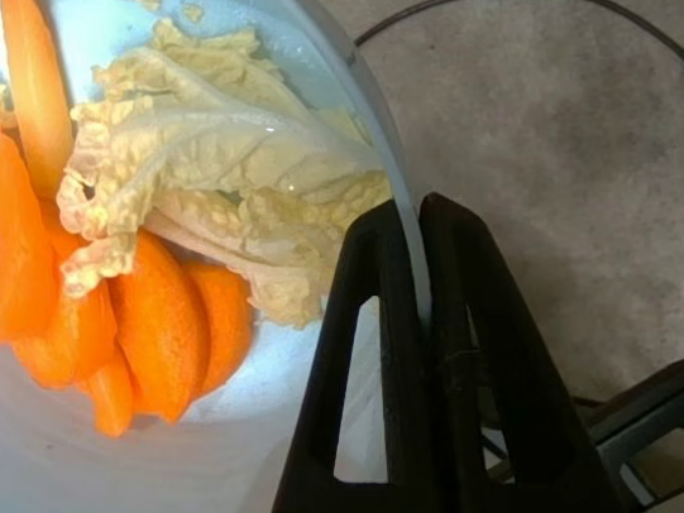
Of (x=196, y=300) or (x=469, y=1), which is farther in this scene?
(x=469, y=1)

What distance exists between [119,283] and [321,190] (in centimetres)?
4.0

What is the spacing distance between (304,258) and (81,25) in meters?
0.055

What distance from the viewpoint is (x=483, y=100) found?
707 millimetres

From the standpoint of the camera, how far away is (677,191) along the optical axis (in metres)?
0.708

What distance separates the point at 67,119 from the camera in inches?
5.51

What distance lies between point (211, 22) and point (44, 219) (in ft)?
0.145

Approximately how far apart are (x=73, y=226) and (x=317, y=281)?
0.042 metres

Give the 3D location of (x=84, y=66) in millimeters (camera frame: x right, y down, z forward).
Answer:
(-45, -33, 142)

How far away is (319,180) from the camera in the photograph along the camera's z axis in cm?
13.7

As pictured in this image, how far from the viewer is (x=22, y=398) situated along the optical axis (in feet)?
0.521

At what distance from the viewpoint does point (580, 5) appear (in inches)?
26.61

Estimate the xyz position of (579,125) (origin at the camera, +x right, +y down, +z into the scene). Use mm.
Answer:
(206, -114, 704)

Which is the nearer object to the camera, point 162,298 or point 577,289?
point 162,298

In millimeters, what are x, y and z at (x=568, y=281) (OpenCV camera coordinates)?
(205, 22, 736)

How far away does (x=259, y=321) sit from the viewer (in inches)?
6.22

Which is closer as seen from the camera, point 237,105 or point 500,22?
point 237,105

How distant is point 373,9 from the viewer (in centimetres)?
69.8

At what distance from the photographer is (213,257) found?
0.143 metres

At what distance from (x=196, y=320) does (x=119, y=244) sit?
0.020 meters
